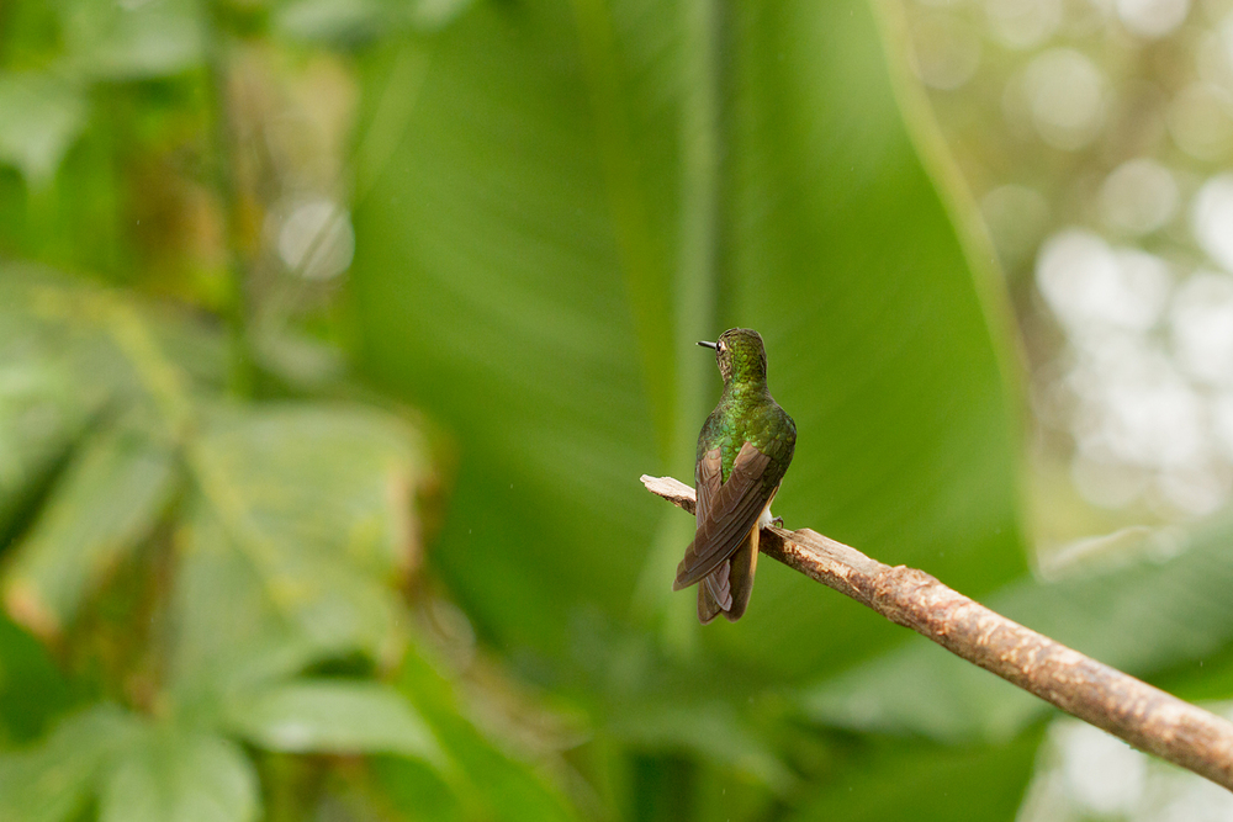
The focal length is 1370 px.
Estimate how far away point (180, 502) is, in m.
1.25
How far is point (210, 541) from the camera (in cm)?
117.1
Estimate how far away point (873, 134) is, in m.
1.03
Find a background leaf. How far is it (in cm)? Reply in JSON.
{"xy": [333, 719], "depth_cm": 93.3}
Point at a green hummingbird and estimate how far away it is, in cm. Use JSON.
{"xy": [736, 478], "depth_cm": 36.5}
